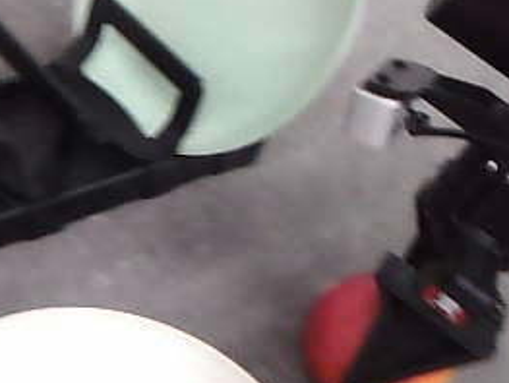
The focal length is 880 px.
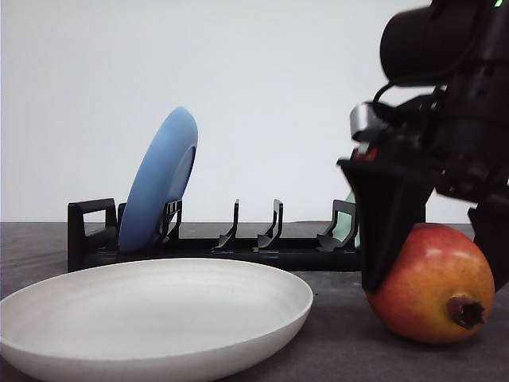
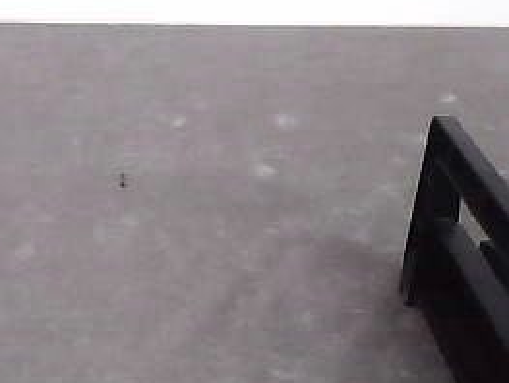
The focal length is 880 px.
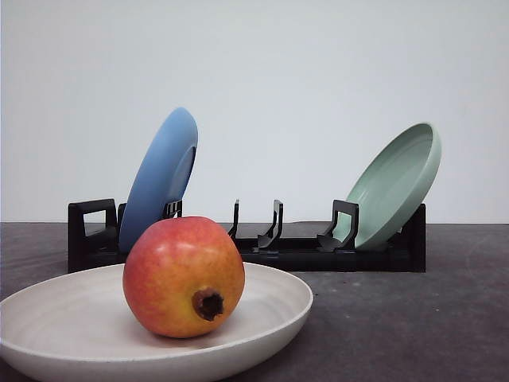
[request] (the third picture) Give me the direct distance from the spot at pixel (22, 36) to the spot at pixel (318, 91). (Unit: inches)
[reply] 9.4 in
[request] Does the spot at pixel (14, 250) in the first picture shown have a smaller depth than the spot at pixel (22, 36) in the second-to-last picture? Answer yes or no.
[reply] Yes
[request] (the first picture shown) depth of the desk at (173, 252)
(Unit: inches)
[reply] 20.9 in
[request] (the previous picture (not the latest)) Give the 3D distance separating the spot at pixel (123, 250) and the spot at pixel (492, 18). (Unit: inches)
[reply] 17.4 in
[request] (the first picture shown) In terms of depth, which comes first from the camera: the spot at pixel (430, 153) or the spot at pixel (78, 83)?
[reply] The spot at pixel (78, 83)
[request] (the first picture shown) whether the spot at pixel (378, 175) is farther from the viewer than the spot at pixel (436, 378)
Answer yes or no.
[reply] Yes
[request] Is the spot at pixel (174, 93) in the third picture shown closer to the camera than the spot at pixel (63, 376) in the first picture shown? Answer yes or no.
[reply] No
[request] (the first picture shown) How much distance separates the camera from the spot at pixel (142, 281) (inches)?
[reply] 19.9 in
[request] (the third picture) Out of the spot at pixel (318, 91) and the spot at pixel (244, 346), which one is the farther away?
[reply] The spot at pixel (318, 91)
